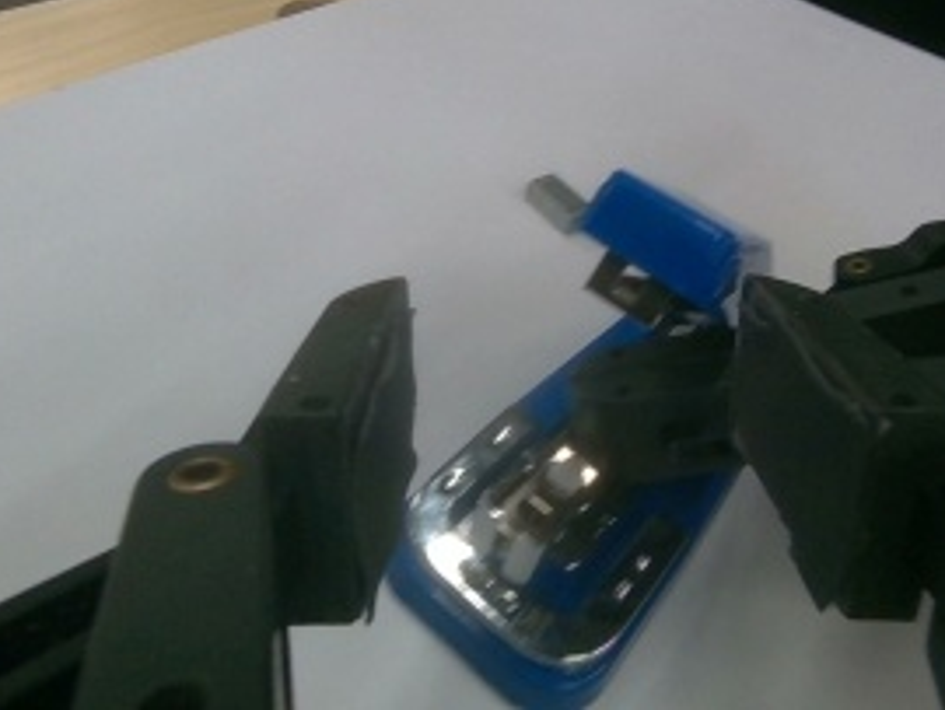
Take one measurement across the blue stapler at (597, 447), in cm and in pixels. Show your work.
True size: about 6.0 cm
Endpoints: (504, 412), (723, 495)
Apparent size = sqrt((723 - 504)^2 + (495 - 412)^2) = 234 px
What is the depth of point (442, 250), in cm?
25.5
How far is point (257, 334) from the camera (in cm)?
21.5
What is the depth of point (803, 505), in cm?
8.1
